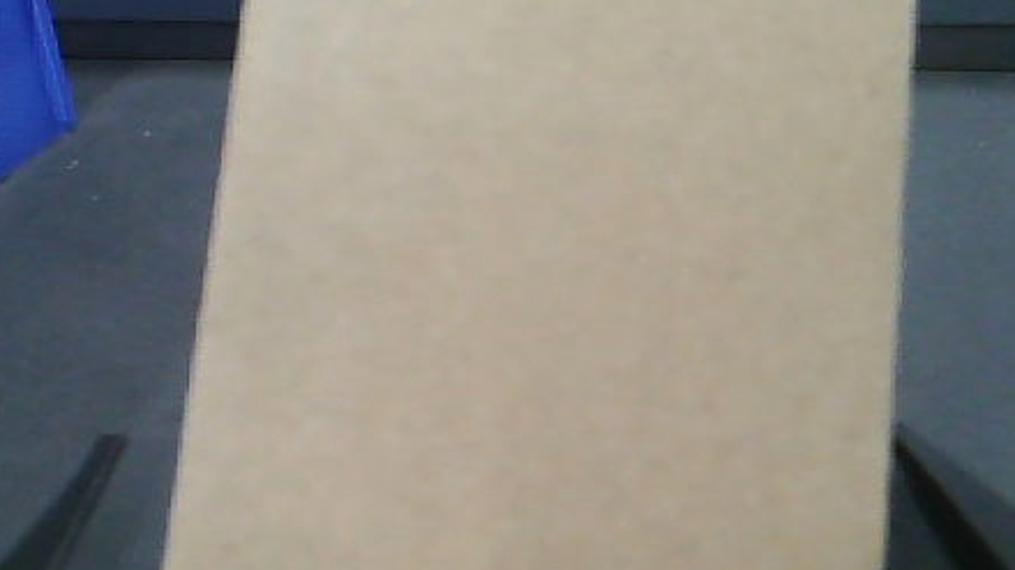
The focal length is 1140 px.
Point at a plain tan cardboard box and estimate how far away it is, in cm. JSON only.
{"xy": [557, 255], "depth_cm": 8.3}
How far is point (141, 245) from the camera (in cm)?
84.0
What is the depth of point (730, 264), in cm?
8.2
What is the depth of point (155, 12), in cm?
118.4
